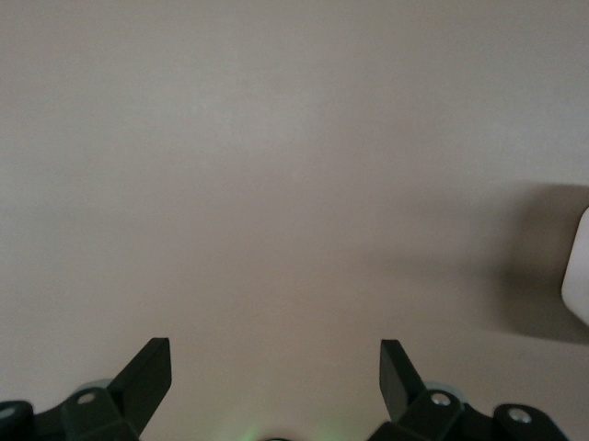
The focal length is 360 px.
closer to camera (the surface at x=516, y=126 vs the surface at x=415, y=363) ... surface at x=516, y=126
the surface at x=443, y=241 camera range (meters) ... 0.588
depth reading for the surface at x=381, y=135 (meters) ... 0.568
the surface at x=27, y=112 depth estimate (meters) ... 0.640
measured depth of the surface at x=95, y=85 (meters) ... 0.614
